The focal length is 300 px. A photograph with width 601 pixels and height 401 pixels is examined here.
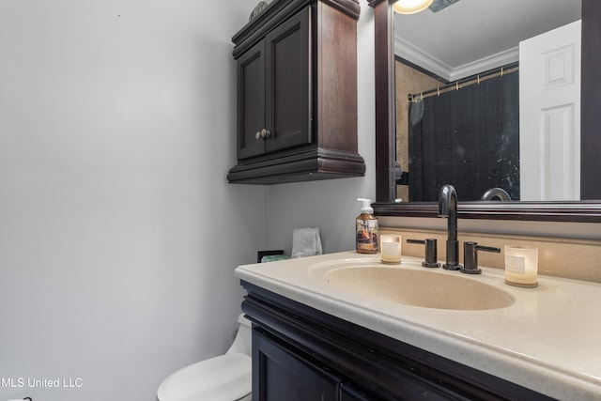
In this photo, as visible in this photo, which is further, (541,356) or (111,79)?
(111,79)

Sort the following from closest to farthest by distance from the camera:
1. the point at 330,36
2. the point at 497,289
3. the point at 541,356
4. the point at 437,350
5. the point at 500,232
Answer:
1. the point at 541,356
2. the point at 437,350
3. the point at 497,289
4. the point at 500,232
5. the point at 330,36

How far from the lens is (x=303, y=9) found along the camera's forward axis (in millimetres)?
1099

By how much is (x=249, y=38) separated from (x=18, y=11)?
2.78 ft

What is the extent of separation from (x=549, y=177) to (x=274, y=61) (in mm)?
1025

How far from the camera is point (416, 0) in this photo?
1.09 meters

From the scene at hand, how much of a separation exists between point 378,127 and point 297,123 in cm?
32

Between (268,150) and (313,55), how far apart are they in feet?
1.34

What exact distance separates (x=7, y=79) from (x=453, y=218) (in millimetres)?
1566

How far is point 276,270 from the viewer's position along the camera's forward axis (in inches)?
32.0

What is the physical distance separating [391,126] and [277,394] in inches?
37.3

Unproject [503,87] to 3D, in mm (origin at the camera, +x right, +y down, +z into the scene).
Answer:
(595, -330, 879)

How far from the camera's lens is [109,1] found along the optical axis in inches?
49.8

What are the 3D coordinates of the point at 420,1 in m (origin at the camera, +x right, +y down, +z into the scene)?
(0.43, -0.72, 1.08)

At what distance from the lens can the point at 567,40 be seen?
773mm

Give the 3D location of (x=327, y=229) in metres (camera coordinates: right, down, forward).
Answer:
(0.12, 0.13, 1.33)

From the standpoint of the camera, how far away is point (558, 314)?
1.60ft

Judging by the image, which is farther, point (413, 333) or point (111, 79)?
point (111, 79)

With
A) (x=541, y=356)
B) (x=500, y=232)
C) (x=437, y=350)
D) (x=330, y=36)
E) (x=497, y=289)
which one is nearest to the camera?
(x=541, y=356)

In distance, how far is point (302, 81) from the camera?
1.09m

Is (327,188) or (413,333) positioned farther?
(327,188)

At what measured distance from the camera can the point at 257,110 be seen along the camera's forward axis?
1.37 meters

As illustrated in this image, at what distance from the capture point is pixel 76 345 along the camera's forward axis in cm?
117
